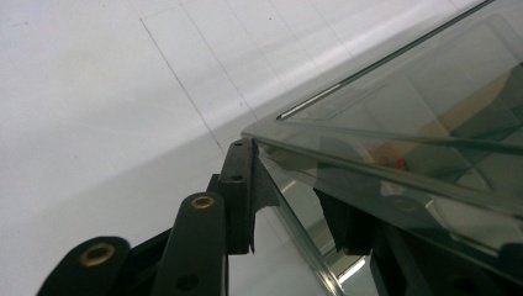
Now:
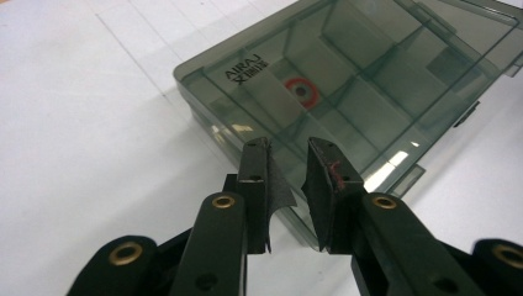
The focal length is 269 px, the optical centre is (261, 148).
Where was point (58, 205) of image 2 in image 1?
out of view
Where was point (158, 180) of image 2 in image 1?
hidden
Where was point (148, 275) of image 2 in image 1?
on the gripper
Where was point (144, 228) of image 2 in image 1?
out of view
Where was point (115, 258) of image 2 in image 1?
on the gripper
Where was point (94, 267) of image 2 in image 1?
on the gripper
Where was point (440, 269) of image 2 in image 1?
on the gripper
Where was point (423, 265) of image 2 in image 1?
on the gripper
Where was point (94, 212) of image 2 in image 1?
out of view
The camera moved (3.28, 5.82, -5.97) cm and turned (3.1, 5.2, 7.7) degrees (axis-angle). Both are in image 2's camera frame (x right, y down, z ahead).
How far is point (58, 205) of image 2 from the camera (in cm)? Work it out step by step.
Match in image 1: out of view, so can't triangulate
Depth by eye ≈ 16.1 cm
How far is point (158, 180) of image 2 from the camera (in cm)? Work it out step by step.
Match in image 1: hidden, so can't triangulate
Depth by eye ≈ 19.9 cm
